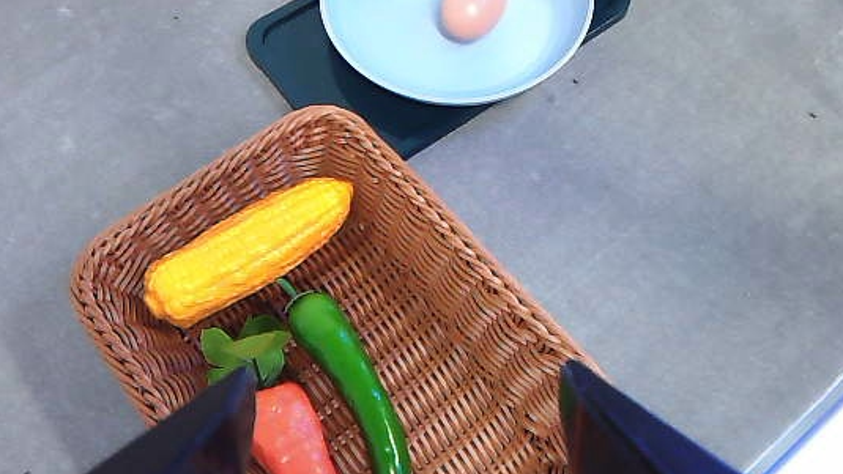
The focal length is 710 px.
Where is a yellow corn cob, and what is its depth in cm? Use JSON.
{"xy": [248, 251], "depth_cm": 41.5}
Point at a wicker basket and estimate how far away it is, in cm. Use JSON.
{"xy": [493, 306], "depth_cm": 40.4}
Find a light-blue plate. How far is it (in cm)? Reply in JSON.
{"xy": [382, 7], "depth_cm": 56.7}
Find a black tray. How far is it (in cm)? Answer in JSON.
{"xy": [289, 62], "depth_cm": 54.5}
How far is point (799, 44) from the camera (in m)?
0.549
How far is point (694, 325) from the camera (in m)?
0.452
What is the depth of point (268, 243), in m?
0.421
